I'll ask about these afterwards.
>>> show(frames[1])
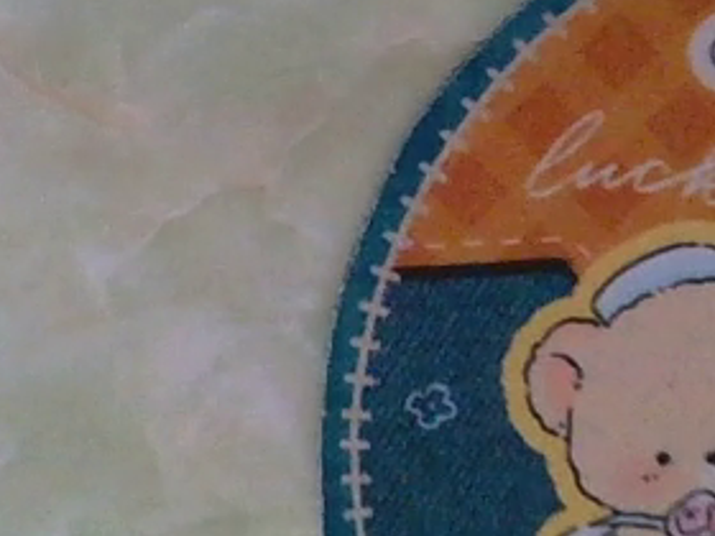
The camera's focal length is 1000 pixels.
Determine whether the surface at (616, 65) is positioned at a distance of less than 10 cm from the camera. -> No.
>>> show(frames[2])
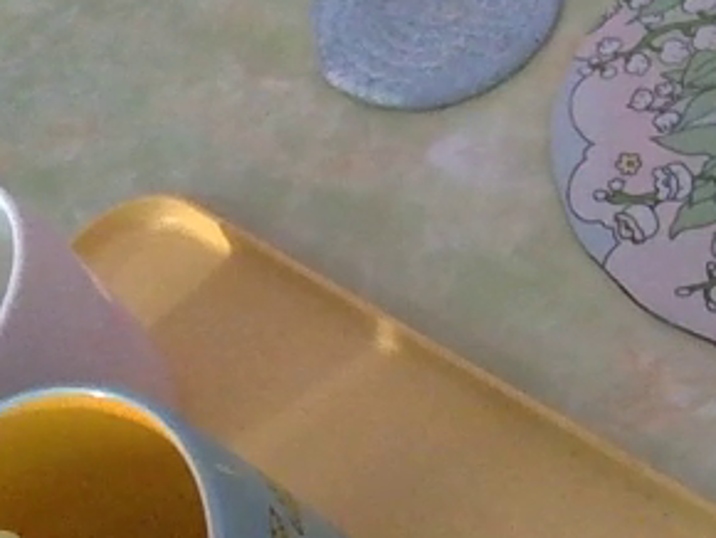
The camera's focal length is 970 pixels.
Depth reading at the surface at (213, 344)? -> 34.0 cm.
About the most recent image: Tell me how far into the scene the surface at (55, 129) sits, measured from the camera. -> 43.5 cm.
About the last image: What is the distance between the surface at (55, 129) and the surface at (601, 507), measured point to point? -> 29.1 cm.
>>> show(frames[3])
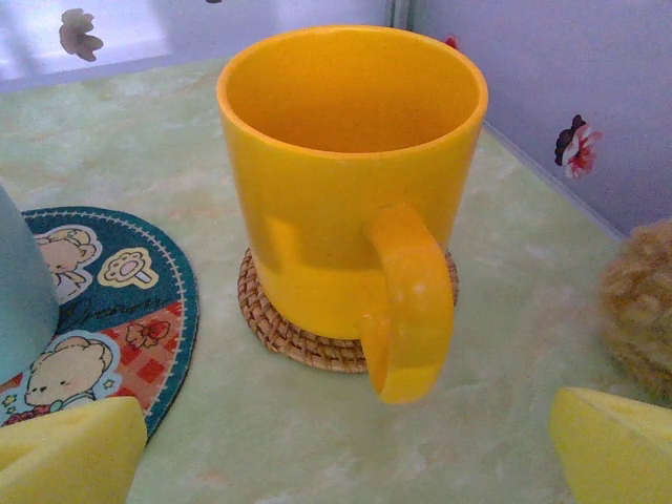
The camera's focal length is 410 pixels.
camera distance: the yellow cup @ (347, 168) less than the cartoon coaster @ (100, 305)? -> Yes.
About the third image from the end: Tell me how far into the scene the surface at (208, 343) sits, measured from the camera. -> 15.1 cm.
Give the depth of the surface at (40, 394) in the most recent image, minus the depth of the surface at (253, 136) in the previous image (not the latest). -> -22.8 cm.
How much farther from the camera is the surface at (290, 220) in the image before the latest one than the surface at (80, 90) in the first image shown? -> 21.5 cm.
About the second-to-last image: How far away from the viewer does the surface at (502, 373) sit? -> 29.8 cm.
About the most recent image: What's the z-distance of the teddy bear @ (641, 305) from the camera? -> 11.3 cm.
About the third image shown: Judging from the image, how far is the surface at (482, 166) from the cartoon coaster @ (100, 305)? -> 23.4 cm.
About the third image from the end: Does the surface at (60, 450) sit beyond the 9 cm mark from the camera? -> Yes.
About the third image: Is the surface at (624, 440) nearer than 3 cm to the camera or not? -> No.
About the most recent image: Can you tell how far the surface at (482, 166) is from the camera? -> 26.6 cm.
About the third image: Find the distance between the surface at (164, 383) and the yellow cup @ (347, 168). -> 12.5 cm.
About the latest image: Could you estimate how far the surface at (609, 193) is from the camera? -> 29.6 cm.
